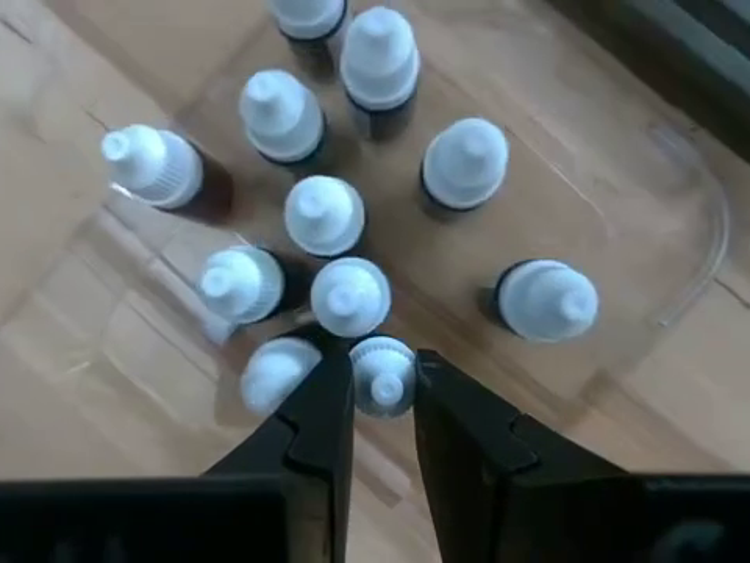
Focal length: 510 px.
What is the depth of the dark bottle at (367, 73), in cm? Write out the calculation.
Real span: about 1.7 cm
Endpoints: (341, 73), (417, 73)
Span in pixels = 417 - 341 = 76 px
Distance from the camera = focal length * real span / span in pixels = 510 * 1.7 / 76 = 11.4 cm
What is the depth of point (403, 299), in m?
0.149
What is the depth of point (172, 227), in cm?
15.5
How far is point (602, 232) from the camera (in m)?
0.144
